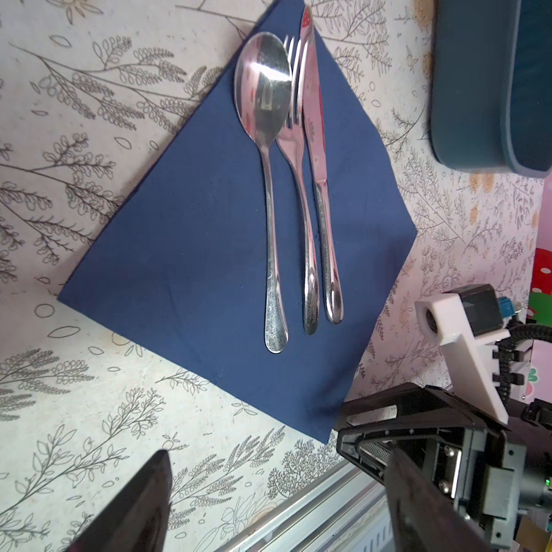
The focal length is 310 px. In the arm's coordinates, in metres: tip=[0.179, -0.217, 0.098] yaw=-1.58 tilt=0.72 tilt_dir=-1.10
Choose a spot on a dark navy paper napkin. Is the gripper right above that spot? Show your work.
Dark navy paper napkin: at (169, 278)
Where the gripper would land: (170, 370)
Gap right in the image ≈ 0.000 m
Gap up in the image ≈ 0.047 m
Image right, in the arm's axes = (cos(yaw), sin(yaw)) = (cos(-1.58), sin(-1.58)) = (-0.009, -1.000)
Image up, in the arm's axes = (-sin(yaw), cos(yaw)) = (1.000, -0.009)
Move = gap right * image right + gap up * image up = 0.000 * (-0.009, -1.000) + 0.047 * (1.000, -0.009) = (0.047, 0.000) m
New position = tip + move = (0.179, -0.217) + (0.047, 0.000) = (0.226, -0.217) m
Distance to move = sqrt(0.047^2 + 0.000^2) = 0.047 m
Lined up (within 0.02 m)? 0.047 >= 0.02, so no
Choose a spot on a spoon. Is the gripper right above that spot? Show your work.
Spoon: at (263, 75)
Where the gripper would land: (170, 370)
Gap right in the image ≈ 0.050 m
Gap up in the image ≈ 0.143 m
Image right, in the arm's axes = (cos(yaw), sin(yaw)) = (cos(-1.58), sin(-1.58)) = (-0.009, -1.000)
Image up, in the arm's axes = (-sin(yaw), cos(yaw)) = (1.000, -0.009)
Move = gap right * image right + gap up * image up = 0.050 * (-0.009, -1.000) + 0.143 * (1.000, -0.009) = (0.143, -0.051) m
New position = tip + move = (0.179, -0.217) + (0.143, -0.051) = (0.322, -0.268) m
Distance to move = sqrt(0.143^2 + (-0.051)^2) = 0.152 m
Lined up (within 0.02 m)? 0.152 >= 0.02, so no
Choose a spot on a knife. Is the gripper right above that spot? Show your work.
Knife: at (313, 106)
Where the gripper would land: (170, 370)
Gap right in the image ≈ 0.093 m
Gap up in the image ≈ 0.142 m
Image right, in the arm's axes = (cos(yaw), sin(yaw)) = (cos(-1.58), sin(-1.58)) = (-0.009, -1.000)
Image up, in the arm's axes = (-sin(yaw), cos(yaw)) = (1.000, -0.009)
Move = gap right * image right + gap up * image up = 0.093 * (-0.009, -1.000) + 0.142 * (1.000, -0.009) = (0.141, -0.094) m
New position = tip + move = (0.179, -0.217) + (0.141, -0.094) = (0.320, -0.311) m
Distance to move = sqrt(0.141^2 + (-0.094)^2) = 0.169 m
Lined up (within 0.02 m)? 0.169 >= 0.02, so no
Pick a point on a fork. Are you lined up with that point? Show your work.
Fork: at (291, 136)
Where the gripper would land: (170, 370)
Gap right in the image ≈ 0.077 m
Gap up in the image ≈ 0.123 m
Image right, in the arm's axes = (cos(yaw), sin(yaw)) = (cos(-1.58), sin(-1.58)) = (-0.009, -1.000)
Image up, in the arm's axes = (-sin(yaw), cos(yaw)) = (1.000, -0.009)
Move = gap right * image right + gap up * image up = 0.077 * (-0.009, -1.000) + 0.123 * (1.000, -0.009) = (0.122, -0.078) m
New position = tip + move = (0.179, -0.217) + (0.122, -0.078) = (0.301, -0.295) m
Distance to move = sqrt(0.122^2 + (-0.078)^2) = 0.145 m
Lined up (within 0.02 m)? 0.145 >= 0.02, so no
